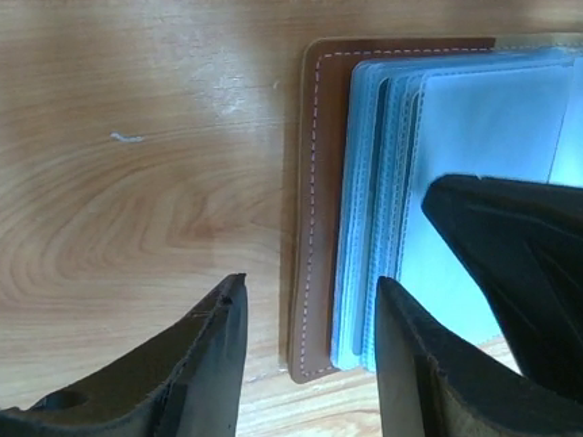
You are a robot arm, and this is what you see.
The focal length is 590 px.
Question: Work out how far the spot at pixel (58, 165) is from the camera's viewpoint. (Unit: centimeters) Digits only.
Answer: 13.4

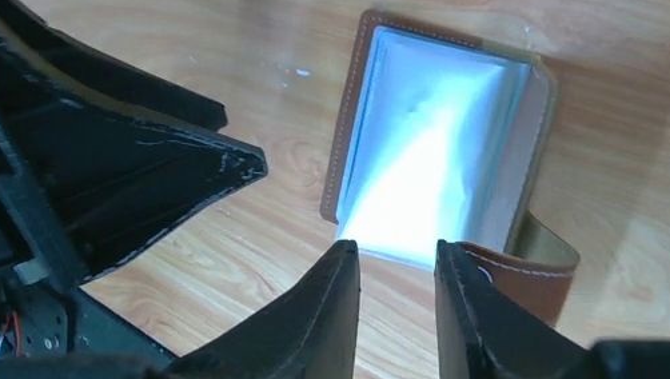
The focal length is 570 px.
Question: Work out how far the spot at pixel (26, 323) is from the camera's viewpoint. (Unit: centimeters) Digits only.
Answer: 49.2

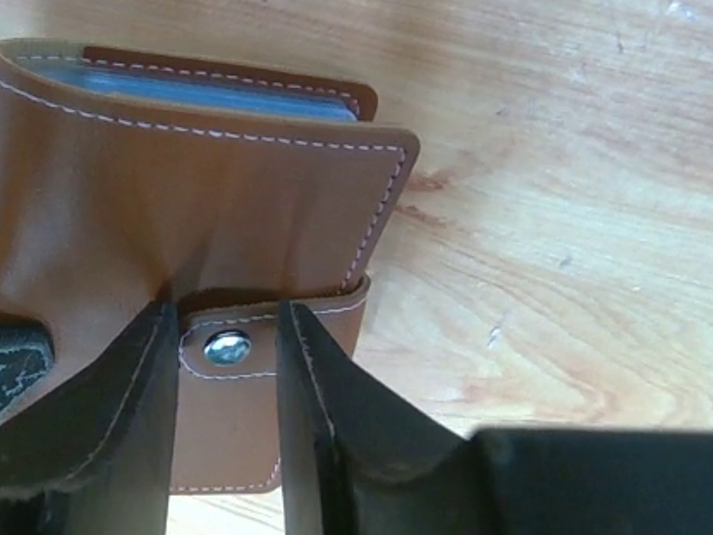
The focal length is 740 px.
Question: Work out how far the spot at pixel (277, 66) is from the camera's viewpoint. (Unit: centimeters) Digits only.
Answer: 14.8

